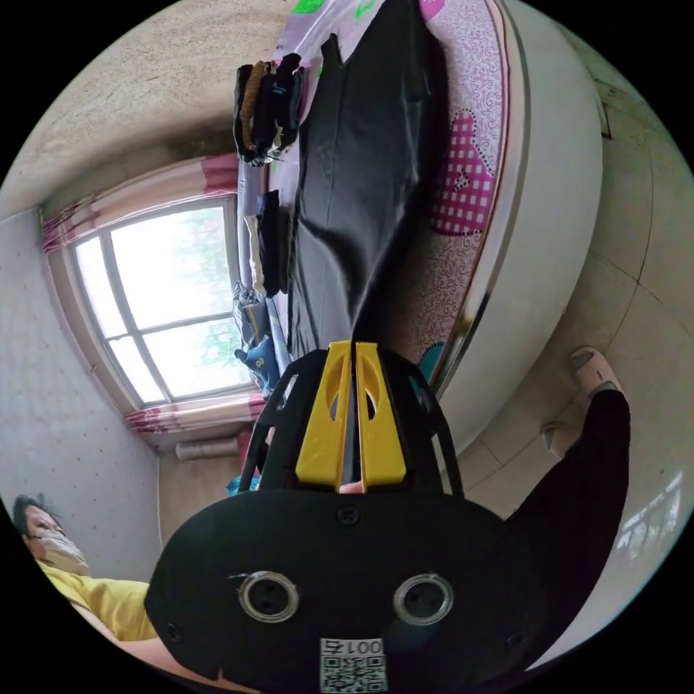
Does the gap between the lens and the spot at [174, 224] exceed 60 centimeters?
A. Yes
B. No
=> A
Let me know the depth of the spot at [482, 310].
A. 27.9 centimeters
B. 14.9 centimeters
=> B
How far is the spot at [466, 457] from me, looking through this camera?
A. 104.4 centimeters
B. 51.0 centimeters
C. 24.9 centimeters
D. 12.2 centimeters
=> A
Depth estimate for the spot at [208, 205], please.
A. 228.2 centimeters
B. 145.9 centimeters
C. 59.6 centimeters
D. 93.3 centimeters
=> B
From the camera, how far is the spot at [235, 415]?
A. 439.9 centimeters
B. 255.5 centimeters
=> B
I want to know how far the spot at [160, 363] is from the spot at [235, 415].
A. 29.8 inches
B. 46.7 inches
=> B
